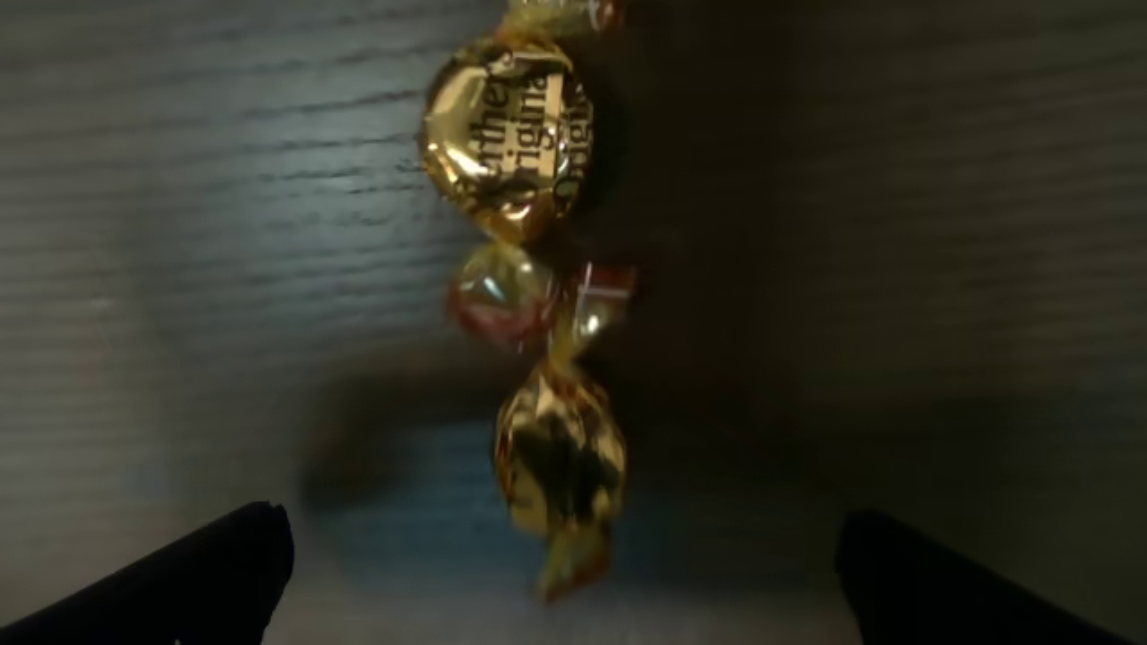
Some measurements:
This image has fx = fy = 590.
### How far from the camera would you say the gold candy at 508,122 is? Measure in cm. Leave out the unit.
7

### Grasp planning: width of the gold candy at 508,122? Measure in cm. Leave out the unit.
2

